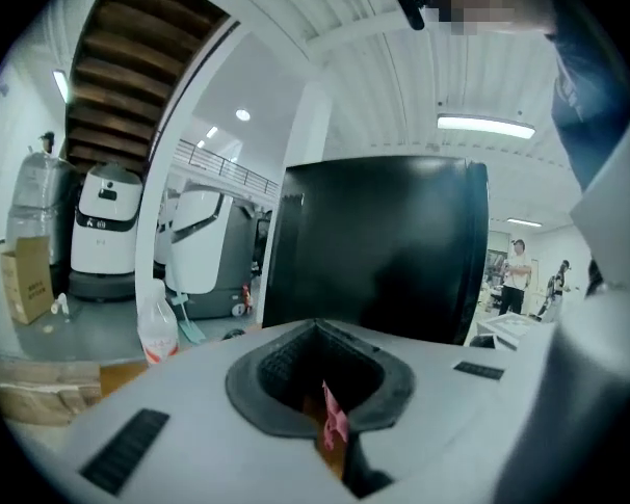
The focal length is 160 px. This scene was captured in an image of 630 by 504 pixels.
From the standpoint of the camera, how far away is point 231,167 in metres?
5.58

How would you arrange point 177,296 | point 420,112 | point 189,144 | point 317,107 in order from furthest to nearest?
point 189,144, point 420,112, point 317,107, point 177,296

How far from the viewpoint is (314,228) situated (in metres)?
0.30

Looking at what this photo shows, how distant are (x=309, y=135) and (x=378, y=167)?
1.17m

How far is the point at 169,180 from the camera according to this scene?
392.7 cm

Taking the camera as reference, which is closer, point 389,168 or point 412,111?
point 389,168

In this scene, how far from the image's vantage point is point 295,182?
320 mm

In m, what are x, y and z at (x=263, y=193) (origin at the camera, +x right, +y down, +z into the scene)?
(-2.533, -2.858, 7.195)

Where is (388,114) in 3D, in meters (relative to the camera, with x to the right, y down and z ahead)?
(1.017, -1.856, 1.587)

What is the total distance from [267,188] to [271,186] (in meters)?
0.29

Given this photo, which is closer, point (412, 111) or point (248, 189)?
point (412, 111)

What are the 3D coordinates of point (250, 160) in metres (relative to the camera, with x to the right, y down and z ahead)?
(-2.926, -4.103, 6.094)

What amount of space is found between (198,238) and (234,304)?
2.112ft

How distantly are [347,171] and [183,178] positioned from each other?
666.2cm

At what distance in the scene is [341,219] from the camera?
0.27 metres

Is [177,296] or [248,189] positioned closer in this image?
[177,296]

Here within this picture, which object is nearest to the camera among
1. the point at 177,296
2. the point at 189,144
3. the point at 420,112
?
the point at 177,296

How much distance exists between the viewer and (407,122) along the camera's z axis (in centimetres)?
160.4

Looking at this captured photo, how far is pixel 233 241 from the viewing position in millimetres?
1212

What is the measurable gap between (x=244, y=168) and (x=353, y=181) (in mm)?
8091

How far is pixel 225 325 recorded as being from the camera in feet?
3.60

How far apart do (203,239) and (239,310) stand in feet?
2.27

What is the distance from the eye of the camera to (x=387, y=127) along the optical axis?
6.007 ft
